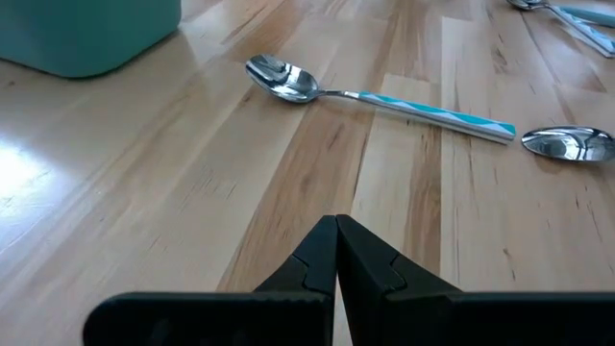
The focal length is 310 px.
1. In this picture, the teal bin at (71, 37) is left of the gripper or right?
Left, judging by the image.
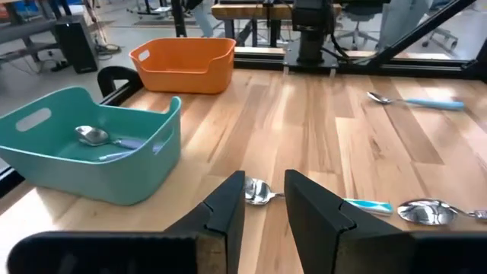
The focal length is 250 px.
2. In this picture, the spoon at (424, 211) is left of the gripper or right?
Right, judging by the image.
